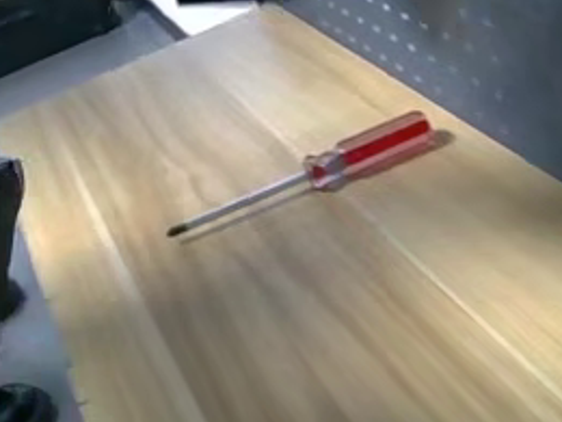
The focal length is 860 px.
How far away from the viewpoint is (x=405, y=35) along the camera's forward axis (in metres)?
0.608

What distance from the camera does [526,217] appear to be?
0.473 m

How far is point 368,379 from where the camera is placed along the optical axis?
0.410 m

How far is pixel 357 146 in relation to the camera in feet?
1.821

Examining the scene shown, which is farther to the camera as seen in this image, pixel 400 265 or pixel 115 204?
pixel 115 204

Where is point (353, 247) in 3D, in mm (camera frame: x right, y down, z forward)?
(41, 20, 493)

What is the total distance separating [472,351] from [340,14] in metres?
0.374

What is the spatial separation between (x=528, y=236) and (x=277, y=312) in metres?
0.138

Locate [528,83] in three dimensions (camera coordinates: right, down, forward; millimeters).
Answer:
(145, -76, 502)

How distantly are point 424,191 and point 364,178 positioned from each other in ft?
0.146

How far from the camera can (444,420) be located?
38.1 centimetres

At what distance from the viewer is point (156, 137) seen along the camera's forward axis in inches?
25.86

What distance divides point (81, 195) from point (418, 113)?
246 millimetres

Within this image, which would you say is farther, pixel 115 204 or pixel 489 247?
pixel 115 204

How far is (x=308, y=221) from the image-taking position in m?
0.523

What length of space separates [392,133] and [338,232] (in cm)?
8.9

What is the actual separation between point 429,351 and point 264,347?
8.4 centimetres

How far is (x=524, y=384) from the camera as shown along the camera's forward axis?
0.385 meters

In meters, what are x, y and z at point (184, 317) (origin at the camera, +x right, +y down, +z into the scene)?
(-0.053, 0.058, 0.479)

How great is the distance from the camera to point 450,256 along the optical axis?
0.464 m
